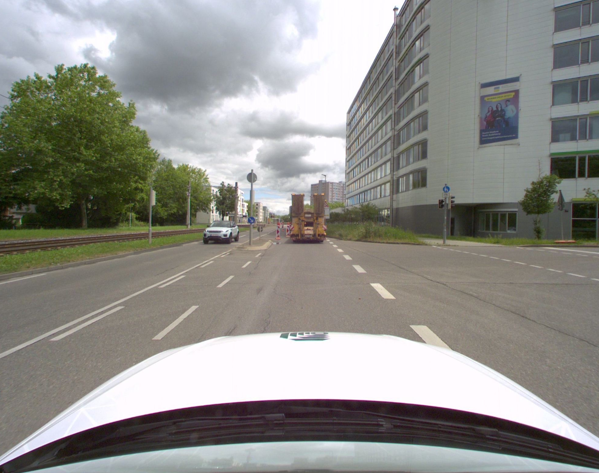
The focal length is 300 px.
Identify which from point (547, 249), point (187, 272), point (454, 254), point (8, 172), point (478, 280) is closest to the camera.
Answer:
point (478, 280)

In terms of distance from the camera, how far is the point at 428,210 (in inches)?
1317

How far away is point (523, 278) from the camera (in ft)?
26.2

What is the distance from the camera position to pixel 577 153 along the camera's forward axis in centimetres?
2532

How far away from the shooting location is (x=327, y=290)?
668 centimetres

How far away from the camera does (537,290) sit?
6584mm

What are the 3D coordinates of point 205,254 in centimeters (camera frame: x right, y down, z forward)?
(-443, 82, 1402)

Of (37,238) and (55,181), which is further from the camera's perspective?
(55,181)

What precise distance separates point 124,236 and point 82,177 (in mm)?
7748

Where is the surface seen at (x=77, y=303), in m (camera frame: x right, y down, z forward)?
(-4.17, 1.22, 5.64)

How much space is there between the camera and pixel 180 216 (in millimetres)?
79129

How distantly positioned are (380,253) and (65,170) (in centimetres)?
3104

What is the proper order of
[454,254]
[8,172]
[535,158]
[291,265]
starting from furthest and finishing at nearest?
[8,172]
[535,158]
[454,254]
[291,265]

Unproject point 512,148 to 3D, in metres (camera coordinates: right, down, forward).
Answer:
(20.18, -8.23, 27.48)

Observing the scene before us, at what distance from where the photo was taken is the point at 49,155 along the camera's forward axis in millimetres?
27084

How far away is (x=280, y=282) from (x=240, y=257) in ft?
18.0

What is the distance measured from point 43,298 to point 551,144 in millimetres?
35550

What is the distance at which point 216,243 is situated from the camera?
21105 mm

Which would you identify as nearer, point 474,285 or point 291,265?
point 474,285

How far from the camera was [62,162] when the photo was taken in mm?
27858

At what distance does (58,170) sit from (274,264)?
28.9 meters

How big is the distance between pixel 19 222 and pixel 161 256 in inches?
1558

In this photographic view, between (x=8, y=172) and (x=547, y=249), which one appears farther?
(x=8, y=172)
